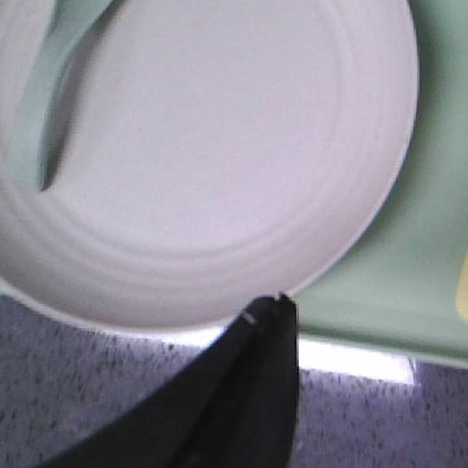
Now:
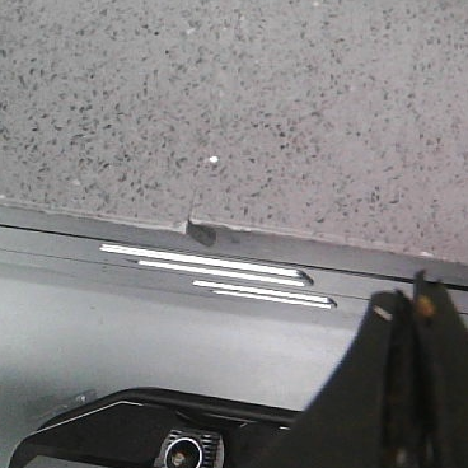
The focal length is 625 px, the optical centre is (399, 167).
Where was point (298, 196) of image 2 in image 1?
out of view
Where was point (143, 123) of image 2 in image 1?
out of view
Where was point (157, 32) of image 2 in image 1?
hidden
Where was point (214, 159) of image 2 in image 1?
out of view
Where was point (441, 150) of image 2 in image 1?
out of view
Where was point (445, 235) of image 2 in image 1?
out of view
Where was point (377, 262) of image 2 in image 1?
out of view
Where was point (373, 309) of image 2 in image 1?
on the gripper
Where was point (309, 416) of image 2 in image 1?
on the gripper
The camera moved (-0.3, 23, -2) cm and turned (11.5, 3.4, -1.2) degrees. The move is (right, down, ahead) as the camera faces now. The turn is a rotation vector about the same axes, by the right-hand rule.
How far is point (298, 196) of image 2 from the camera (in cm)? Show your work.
Match in image 1: out of view, so can't triangulate
Depth ≈ 25.5 cm
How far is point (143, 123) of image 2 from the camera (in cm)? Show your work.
Match in image 1: out of view, so can't triangulate
Depth ≈ 26.4 cm
